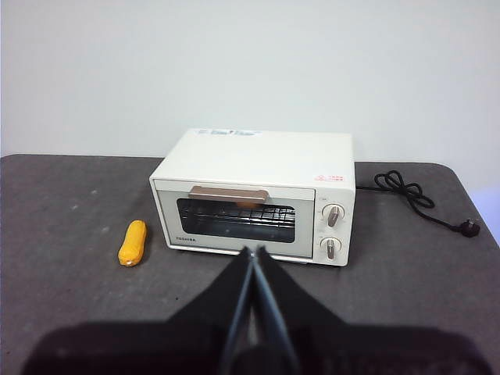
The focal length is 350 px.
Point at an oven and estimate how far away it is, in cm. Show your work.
Pixel: (258, 159)
Edges: (150, 180), (355, 201)
Span in the image = √((355 − 150)² + (201 − 180)²) = 206 px
Actual span ≈ 35.4 cm
Distance = focal length × actual span / span in the image = 350 × 35.4 / 206 = 60.1 cm
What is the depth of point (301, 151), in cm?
67.0
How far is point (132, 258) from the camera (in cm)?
69.7
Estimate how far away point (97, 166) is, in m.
1.062
